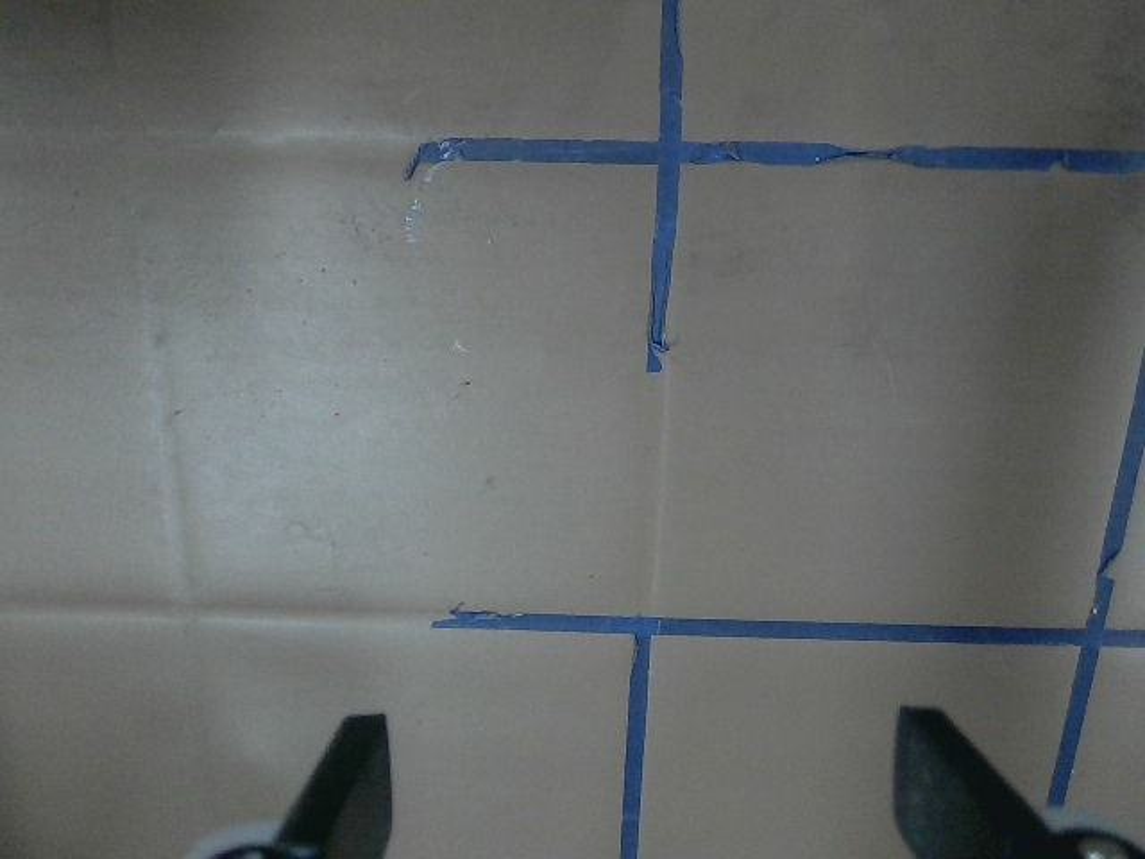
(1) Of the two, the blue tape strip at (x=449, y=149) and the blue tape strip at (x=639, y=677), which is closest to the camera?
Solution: blue tape strip at (x=449, y=149)
